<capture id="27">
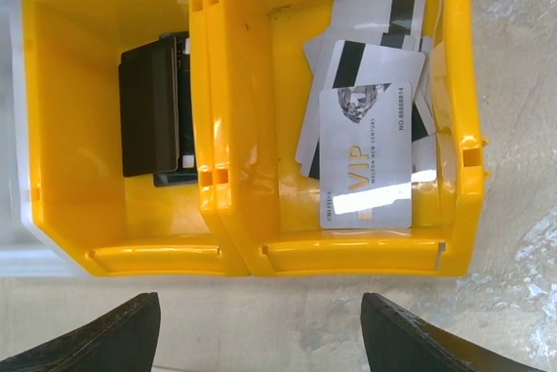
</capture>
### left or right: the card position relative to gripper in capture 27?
Right

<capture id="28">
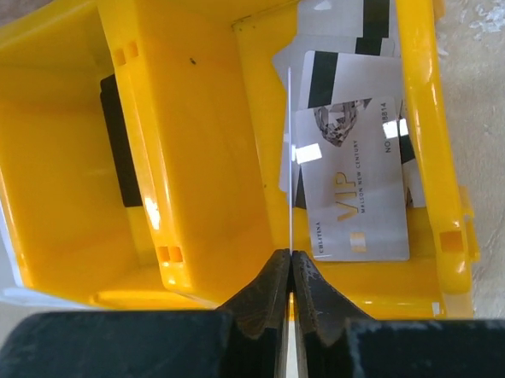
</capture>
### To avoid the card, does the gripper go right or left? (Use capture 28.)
Left

